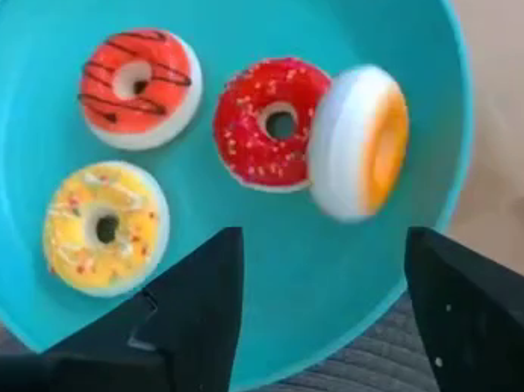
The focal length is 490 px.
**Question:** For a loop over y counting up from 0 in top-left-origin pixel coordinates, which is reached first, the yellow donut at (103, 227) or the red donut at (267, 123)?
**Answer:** The red donut

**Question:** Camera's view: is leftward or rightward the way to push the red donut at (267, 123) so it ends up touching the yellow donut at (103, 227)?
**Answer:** Leftward

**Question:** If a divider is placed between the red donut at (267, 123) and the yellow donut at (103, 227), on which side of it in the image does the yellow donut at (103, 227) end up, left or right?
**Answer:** Left

